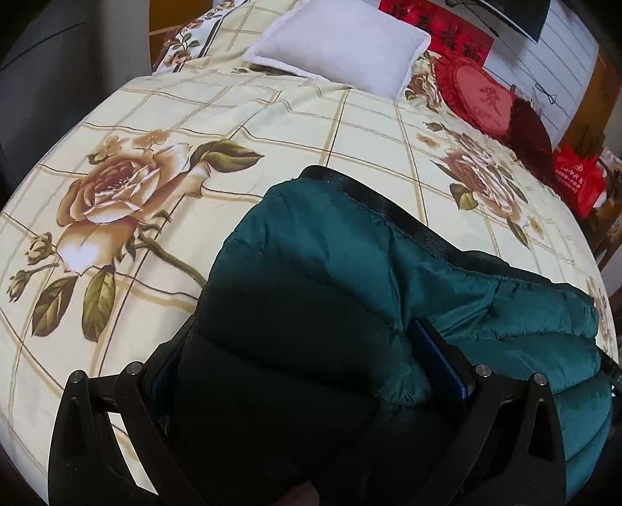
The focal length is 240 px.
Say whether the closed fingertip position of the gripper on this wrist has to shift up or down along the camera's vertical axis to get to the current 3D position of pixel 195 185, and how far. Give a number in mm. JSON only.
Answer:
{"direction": "up", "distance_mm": 94}

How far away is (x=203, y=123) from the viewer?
0.244m

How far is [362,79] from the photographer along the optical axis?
0.427 meters

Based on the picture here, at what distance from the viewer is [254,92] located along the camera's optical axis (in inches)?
12.24

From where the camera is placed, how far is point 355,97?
380mm

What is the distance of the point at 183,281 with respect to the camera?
13.6cm

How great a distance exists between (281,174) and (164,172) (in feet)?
0.375

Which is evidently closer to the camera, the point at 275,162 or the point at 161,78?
the point at 275,162

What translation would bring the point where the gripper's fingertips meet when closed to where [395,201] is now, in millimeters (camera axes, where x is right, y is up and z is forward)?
(83, 87, 82)

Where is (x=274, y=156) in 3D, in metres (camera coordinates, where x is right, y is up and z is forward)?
(-0.033, 0.098, 0.221)

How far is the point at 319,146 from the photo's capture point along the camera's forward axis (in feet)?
0.798

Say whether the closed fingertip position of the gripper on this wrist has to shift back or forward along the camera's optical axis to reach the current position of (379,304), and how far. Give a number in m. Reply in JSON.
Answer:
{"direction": "back", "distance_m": 0.028}

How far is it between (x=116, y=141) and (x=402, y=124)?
435 mm

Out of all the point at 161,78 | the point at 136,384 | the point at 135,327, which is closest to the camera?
the point at 136,384

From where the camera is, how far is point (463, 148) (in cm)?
35.3

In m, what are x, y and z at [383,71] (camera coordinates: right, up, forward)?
(0.177, 0.434, 0.421)

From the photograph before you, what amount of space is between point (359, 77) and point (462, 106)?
48.9 cm

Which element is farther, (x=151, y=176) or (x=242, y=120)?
(x=242, y=120)

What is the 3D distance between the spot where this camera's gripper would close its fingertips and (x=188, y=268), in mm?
82

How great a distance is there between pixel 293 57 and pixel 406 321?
565 millimetres

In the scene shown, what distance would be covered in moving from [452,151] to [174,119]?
0.429 m

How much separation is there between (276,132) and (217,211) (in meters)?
0.137

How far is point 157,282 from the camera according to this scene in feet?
0.433

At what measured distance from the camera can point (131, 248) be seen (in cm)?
14.1

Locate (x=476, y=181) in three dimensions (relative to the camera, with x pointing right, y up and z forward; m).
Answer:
(0.255, 0.113, 0.285)

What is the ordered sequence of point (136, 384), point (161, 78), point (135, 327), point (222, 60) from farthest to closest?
point (222, 60) → point (161, 78) → point (135, 327) → point (136, 384)

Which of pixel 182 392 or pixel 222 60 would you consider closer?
pixel 182 392
